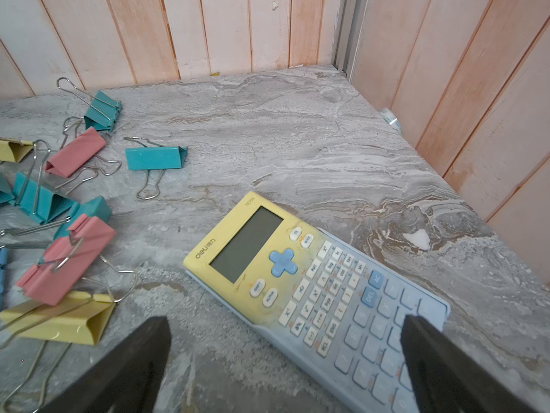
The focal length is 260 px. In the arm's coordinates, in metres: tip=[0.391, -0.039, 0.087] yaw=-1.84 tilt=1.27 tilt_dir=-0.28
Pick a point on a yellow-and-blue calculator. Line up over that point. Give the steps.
Yellow-and-blue calculator: pixel (328, 305)
Spot straight below the gripper: (286, 379)
Gap right in the picture ≈ 0.027 m
Gap up in the picture ≈ 0.034 m
Picture right, in the arm's axes = (cos(yaw), sin(yaw)) = (cos(-1.84), sin(-1.84)) = (-0.266, -0.964)
Picture up, in the arm's axes = (-sin(yaw), cos(yaw)) = (0.964, -0.266)
Move = gap right × picture right + gap up × picture up = 0.027 × (-0.266, -0.964) + 0.034 × (0.964, -0.266) = (0.026, -0.035) m
Goal = tip + move = (0.391, -0.039) + (0.026, -0.035) = (0.417, -0.074) m
Distance to move = √(0.026² + (-0.035)²) = 0.044 m
Lined up before the move (within 0.02 m)? 0.044 ≥ 0.02, so no
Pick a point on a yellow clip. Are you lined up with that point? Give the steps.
Yellow clip: pixel (3, 149)
Spot straight below the gripper: (286, 379)
Gap right in the picture ≈ -0.276 m
Gap up in the picture ≈ 0.165 m
Picture right, in the arm's axes = (cos(yaw), sin(yaw)) = (cos(-1.84), sin(-1.84)) = (-0.266, -0.964)
Picture up, in the arm's axes = (-sin(yaw), cos(yaw)) = (0.964, -0.266)
Move = gap right × picture right + gap up × picture up = -0.276 × (-0.266, -0.964) + 0.165 × (0.964, -0.266) = (0.232, 0.222) m
Goal = tip + move = (0.391, -0.039) + (0.232, 0.222) = (0.623, 0.183) m
Distance to move = √(0.232² + 0.222²) = 0.321 m
Lined up (within 0.02 m)? 0.321 ≥ 0.02, so no
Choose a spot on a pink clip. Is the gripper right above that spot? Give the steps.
Pink clip: pixel (47, 281)
Spot straight below the gripper: (286, 379)
Gap right in the picture ≈ -0.147 m
Gap up in the picture ≈ 0.039 m
Picture right, in the arm's axes = (cos(yaw), sin(yaw)) = (cos(-1.84), sin(-1.84)) = (-0.266, -0.964)
Picture up, in the arm's axes = (-sin(yaw), cos(yaw)) = (0.964, -0.266)
Move = gap right × picture right + gap up × picture up = -0.147 × (-0.266, -0.964) + 0.039 × (0.964, -0.266) = (0.077, 0.131) m
Goal = tip + move = (0.391, -0.039) + (0.077, 0.131) = (0.468, 0.092) m
Distance to move = √(0.077² + 0.131²) = 0.152 m
Lined up (within 0.02 m)? 0.152 ≥ 0.02, so no
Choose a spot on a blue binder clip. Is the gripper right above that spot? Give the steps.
Blue binder clip: pixel (102, 111)
Spot straight below the gripper: (286, 379)
Gap right in the picture ≈ -0.214 m
Gap up in the picture ≈ 0.231 m
Picture right, in the arm's axes = (cos(yaw), sin(yaw)) = (cos(-1.84), sin(-1.84)) = (-0.266, -0.964)
Picture up, in the arm's axes = (-sin(yaw), cos(yaw)) = (0.964, -0.266)
Move = gap right × picture right + gap up × picture up = -0.214 × (-0.266, -0.964) + 0.231 × (0.964, -0.266) = (0.280, 0.145) m
Goal = tip + move = (0.391, -0.039) + (0.280, 0.145) = (0.671, 0.106) m
Distance to move = √(0.280² + 0.145²) = 0.315 m
Lined up (within 0.02 m)? 0.315 ≥ 0.02, so no
